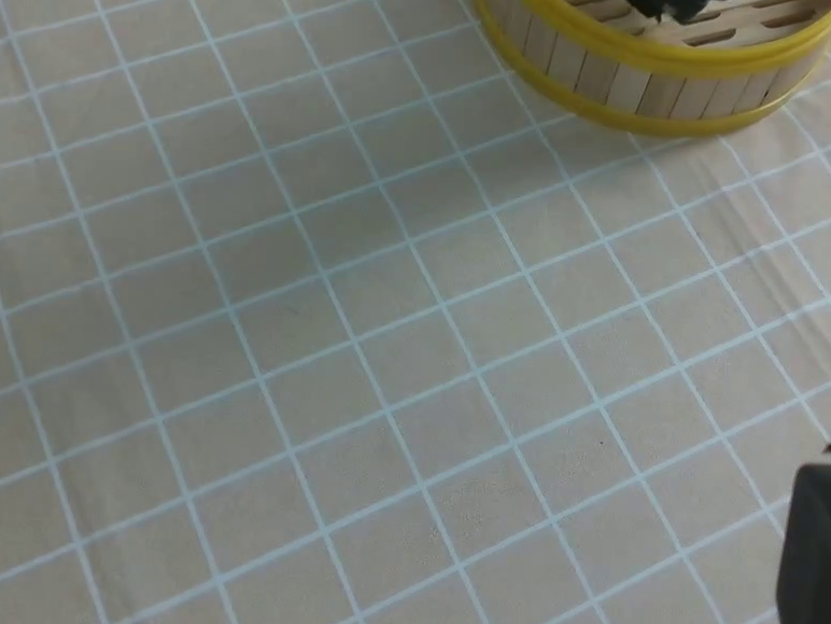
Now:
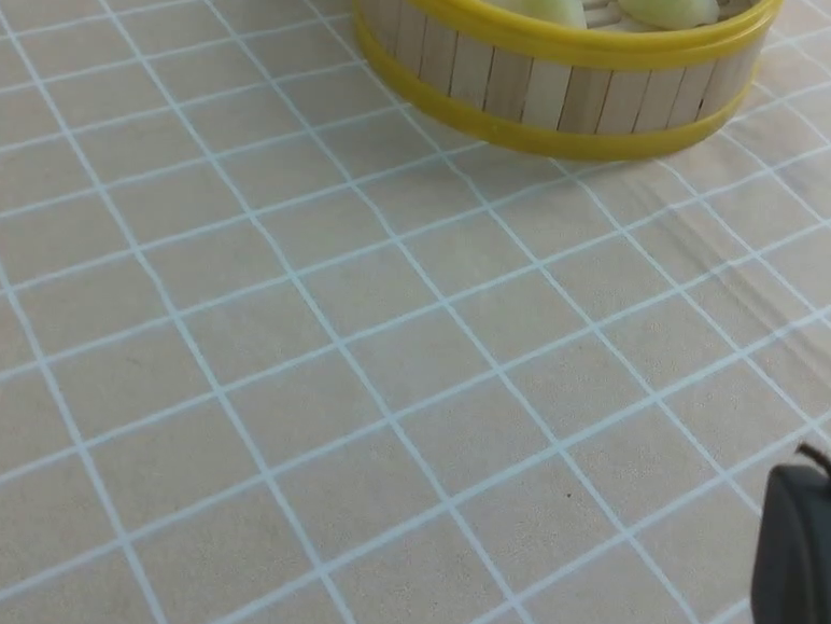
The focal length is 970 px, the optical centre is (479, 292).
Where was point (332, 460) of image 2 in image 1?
[432, 403]
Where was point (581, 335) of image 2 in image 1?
[630, 308]
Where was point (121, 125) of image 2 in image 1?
[277, 89]
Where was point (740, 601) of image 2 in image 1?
[713, 534]
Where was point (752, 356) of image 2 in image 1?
[765, 335]
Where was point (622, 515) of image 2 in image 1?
[638, 462]
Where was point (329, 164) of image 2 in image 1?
[443, 134]
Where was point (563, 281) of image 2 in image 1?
[622, 258]
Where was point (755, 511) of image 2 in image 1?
[739, 466]
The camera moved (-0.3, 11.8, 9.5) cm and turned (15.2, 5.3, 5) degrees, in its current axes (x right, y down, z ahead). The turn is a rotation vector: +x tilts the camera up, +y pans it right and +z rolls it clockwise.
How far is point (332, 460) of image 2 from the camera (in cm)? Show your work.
In image 1: (432, 403)
Lens distortion: small
Without the rotation = (432, 403) rotated by (-15.2, -5.3, -5) degrees = (357, 689)
Disparity in y = 689 - 460 = 229 px
Pixels from centre = 689 - 292 = 397 px
Depth = (focal length * move down - pixels from centre * move ahead) / disparity = (970 * 11.8 - 397 * 9.5) / 229 = (11446 - 3771.5) / 229 = 7674.5 / 229 = 33.5 cm
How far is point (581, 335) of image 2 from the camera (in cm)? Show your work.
In image 1: (630, 308)
Lens distortion: small
Without the rotation = (630, 308) rotated by (-15.2, -5.3, -5) degrees = (555, 561)
Disparity in y = 561 - 335 = 226 px
Pixels from centre = 561 - 292 = 269 px
Depth = (focal length * move down - pixels from centre * move ahead) / disparity = (970 * 11.8 - 269 * 9.5) / 226 = (11446 - 2555.5) / 226 = 8890.5 / 226 = 39.3 cm
